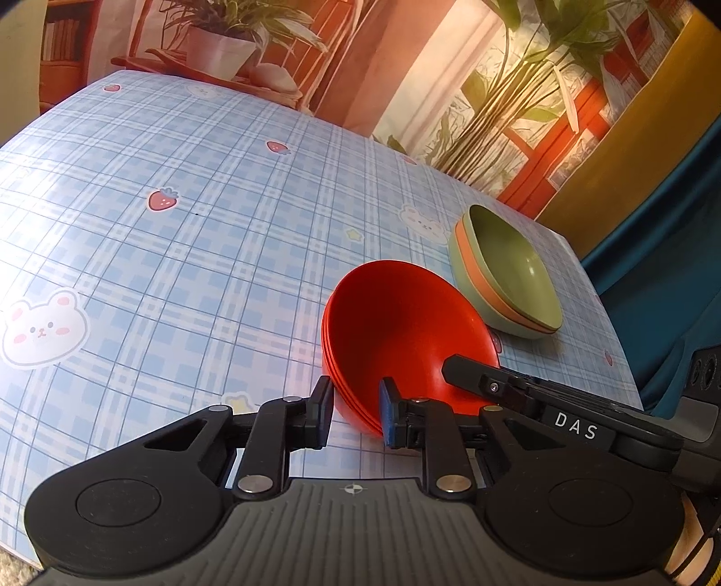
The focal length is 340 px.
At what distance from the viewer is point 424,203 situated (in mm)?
412

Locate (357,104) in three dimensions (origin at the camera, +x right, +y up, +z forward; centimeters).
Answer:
(0.7, 35.2, 53.6)

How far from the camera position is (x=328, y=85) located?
0.51m

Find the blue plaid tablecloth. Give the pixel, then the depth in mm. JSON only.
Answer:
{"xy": [180, 253], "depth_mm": 216}

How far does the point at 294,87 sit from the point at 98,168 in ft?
1.35

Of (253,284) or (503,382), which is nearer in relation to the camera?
(503,382)

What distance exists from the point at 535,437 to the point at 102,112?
0.47 meters

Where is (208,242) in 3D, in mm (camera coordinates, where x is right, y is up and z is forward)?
(-107, 43, 232)

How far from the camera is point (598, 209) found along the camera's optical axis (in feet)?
2.20

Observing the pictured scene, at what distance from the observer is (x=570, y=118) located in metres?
0.47

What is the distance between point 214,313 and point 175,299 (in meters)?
0.03

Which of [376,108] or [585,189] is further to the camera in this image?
[585,189]

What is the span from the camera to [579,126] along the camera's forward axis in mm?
482

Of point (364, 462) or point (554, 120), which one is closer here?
point (364, 462)

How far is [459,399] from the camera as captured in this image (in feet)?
0.63

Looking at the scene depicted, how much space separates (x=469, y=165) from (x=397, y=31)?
29.3 centimetres

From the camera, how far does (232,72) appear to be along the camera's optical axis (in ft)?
1.55

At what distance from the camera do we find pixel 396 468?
7.57 inches
